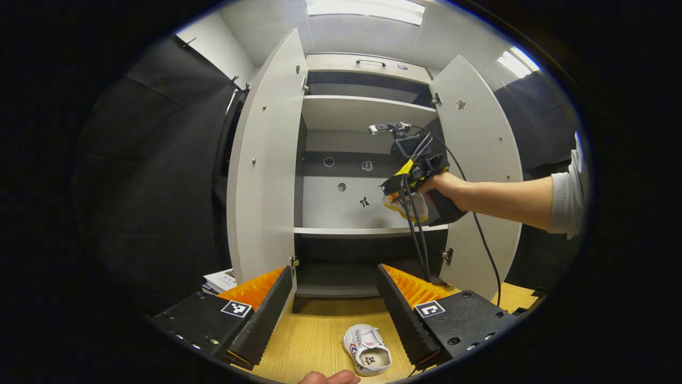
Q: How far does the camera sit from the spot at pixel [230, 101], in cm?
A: 78.8 cm
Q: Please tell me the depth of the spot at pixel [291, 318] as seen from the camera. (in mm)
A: 332 mm
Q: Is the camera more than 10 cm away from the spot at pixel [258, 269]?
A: yes
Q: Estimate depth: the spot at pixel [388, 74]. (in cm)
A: 45.1 cm
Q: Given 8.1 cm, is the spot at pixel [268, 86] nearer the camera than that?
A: no
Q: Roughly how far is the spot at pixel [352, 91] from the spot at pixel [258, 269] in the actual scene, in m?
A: 0.716 m
